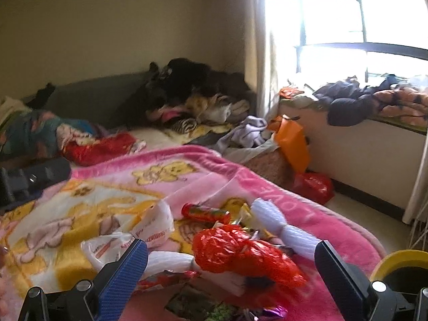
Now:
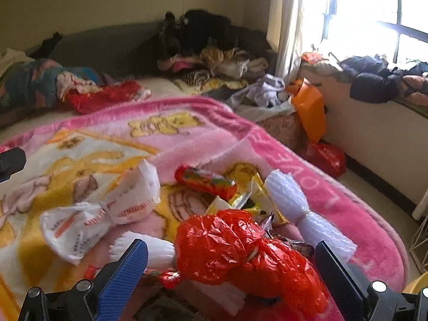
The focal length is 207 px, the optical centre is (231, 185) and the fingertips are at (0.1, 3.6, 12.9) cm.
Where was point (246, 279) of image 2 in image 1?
[241, 264]
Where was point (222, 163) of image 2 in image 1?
[217, 200]
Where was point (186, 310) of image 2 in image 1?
[204, 294]
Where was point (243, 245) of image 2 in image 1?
[237, 242]
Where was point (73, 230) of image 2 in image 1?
[112, 251]
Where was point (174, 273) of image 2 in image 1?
[193, 271]
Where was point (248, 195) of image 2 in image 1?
[239, 220]
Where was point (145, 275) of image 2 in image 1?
[170, 275]
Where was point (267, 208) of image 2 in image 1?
[255, 227]
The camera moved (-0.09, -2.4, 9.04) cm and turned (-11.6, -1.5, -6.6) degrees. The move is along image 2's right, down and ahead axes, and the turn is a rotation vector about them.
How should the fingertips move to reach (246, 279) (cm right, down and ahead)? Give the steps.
Match in image 1: (241, 264)
Lens distortion: small
Corrected for the turn = (241, 264) rotated by (11.6, 1.5, 6.6) degrees = (239, 220)
Disparity in y = 220 - 279 = -59 px
Pixels from centre = 220 - 185 = 35 px
Depth = (focal length * move down - pixels from centre * move ahead) / disparity = (207 * (-2.4) - 35 * 9.04) / (-59) = (-496.8 - 316.4) / (-59) = -813.2 / (-59) = 13.8 cm
Right of the camera: about 1.1 cm
Down from the camera: about 6.8 cm
From the fingertips = (right, down, depth) - fingertips = (1.1, 6.8, 13.8) - (0.1, 3.6, 12.9) = (1.0, 3.2, 0.9) cm
Would closing now pinch that exact spot? no
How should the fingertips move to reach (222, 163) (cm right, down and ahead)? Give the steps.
Match in image 1: (217, 200)
Lens distortion: small
Corrected for the turn = (217, 200) rotated by (11.6, 1.5, 6.6) degrees = (223, 157)
Disparity in y = 157 - 163 = -6 px, too small to triangulate
Depth by eye: about 35.6 cm
Right of the camera = (x - centre x) * depth / focal length = (222 - 231) * 35.6 / 207 = -1.5 cm
Down from the camera = (y - centre y) * depth / focal length = (163 - 185) * 35.6 / 207 = -3.8 cm
From the fingertips = (right, down, depth) - fingertips = (-1.5, -3.8, 35.6) - (0.1, 3.6, 12.9) = (-1.6, -7.4, 22.7) cm
Would closing now pinch that exact spot? no
